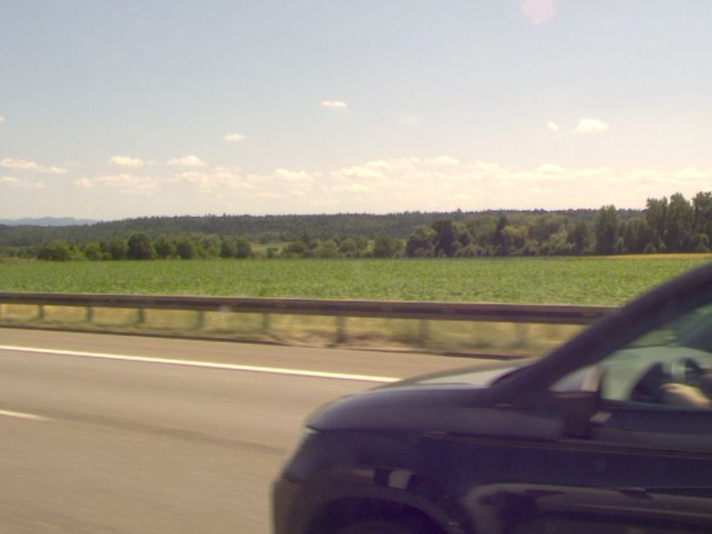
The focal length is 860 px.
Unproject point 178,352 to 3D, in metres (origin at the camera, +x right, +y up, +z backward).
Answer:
(-2.94, -1.39, -15.30)

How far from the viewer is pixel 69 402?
9.83 m

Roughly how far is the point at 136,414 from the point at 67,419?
2.04 feet

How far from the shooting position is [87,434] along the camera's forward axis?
26.5 feet

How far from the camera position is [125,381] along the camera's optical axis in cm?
1162

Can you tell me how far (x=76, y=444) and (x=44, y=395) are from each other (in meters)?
3.15

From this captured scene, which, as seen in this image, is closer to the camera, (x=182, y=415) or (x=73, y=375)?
(x=182, y=415)

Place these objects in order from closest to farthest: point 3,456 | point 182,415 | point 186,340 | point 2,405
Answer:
point 3,456 < point 182,415 < point 2,405 < point 186,340

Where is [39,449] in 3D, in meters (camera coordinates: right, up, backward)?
(-2.51, -1.42, -7.44)

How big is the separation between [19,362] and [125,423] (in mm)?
6251

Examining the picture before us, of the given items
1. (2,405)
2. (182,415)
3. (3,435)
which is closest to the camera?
(3,435)

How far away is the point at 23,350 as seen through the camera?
52.6 ft

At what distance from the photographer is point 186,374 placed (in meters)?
12.2

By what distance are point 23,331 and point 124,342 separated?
4077mm

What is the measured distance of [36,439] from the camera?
7.92 metres

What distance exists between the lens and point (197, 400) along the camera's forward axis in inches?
388

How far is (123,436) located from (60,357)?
7359mm

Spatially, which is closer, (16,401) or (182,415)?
(182,415)

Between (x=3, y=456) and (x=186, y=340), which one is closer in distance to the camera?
(x=3, y=456)

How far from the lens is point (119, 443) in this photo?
7560mm

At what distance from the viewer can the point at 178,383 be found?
37.0 feet

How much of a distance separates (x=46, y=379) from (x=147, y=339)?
6.01 metres

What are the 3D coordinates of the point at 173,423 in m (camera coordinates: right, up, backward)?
(-1.67, -1.42, -8.44)
